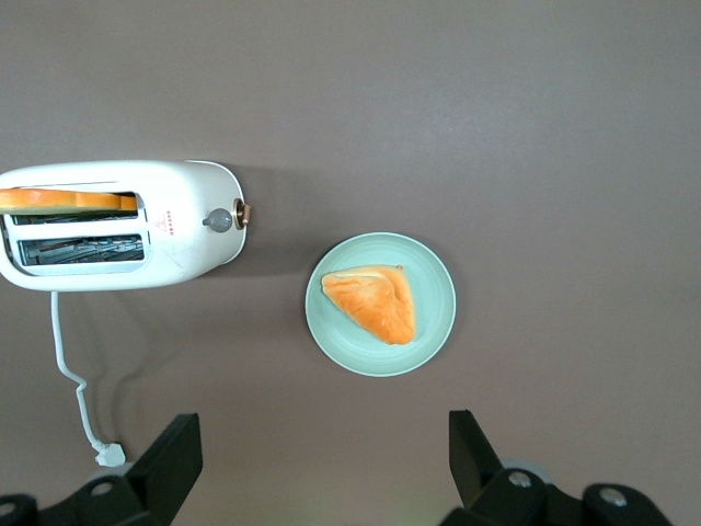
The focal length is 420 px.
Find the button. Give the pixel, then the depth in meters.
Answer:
[219,219], 0.422 meters

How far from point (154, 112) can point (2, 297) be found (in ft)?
1.16

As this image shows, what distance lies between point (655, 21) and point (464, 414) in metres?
0.60

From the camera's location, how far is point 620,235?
0.56 m

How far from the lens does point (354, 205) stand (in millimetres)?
560

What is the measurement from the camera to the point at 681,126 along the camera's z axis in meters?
0.53

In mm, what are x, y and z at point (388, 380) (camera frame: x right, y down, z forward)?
(47, 168, 606)

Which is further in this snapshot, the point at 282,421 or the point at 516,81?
the point at 282,421

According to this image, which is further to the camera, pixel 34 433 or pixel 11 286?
pixel 34 433

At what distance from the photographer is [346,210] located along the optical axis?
56.2 cm

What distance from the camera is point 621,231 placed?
0.56 meters

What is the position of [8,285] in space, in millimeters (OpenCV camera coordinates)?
(-497, 31, 598)

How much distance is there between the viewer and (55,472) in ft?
2.15

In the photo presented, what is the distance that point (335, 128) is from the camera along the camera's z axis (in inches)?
21.35

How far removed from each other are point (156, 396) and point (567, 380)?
60.1 cm

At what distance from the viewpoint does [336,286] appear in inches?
21.47

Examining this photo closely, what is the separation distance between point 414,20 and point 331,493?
67.5 cm

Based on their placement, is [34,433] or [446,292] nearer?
[446,292]
